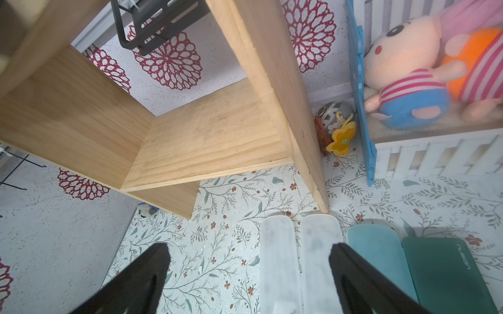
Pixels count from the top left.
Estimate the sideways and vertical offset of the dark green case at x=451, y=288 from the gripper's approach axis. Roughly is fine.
right 27 centimetres; down 17 centimetres

